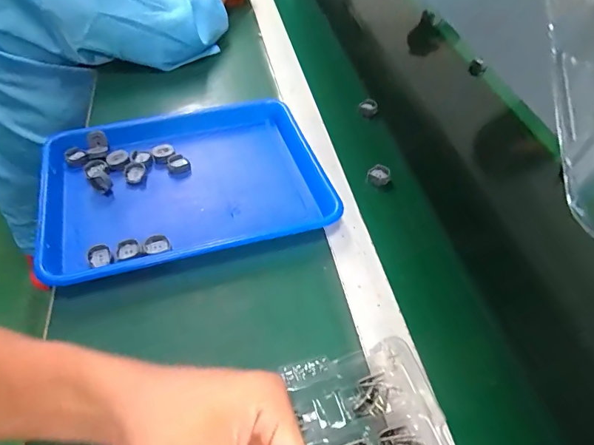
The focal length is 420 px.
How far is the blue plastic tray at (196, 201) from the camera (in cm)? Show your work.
Opposite edges: (34, 258), (335, 189)
Physical size ≈ 38.1 cm
Size in pixels = √((335 − 34)² + (258 − 189)²) = 309 px
Depth = focal length × physical size / size in pixels = 420 × 38.1 / 309 = 51.8 cm
